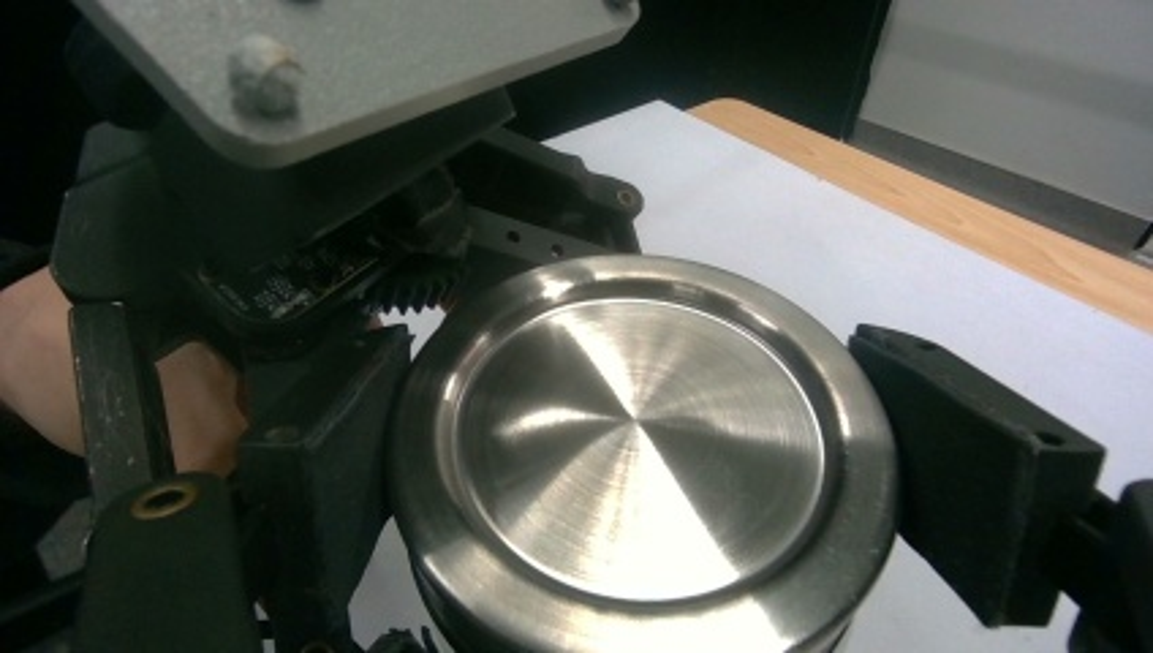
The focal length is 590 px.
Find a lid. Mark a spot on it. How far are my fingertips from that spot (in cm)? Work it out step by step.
Where the fingertips would meet: at (622, 360), depth ≈ 11.2 cm
Lid: at (643, 463), depth ≈ 7.6 cm
Forward = object depth - fingertip depth = 7.6 - 11.2 = -3.6 cm
Right of the fingertips ≈ 0.0 cm
Down from the fingertips ≈ 1.1 cm
Distance = √(forward² + right² + down²) = √((-3.6)² + 0.0² + 1.1²) = 3.8 cm
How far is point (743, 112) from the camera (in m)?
0.61
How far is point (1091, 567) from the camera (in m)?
0.06
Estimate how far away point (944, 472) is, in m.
0.07
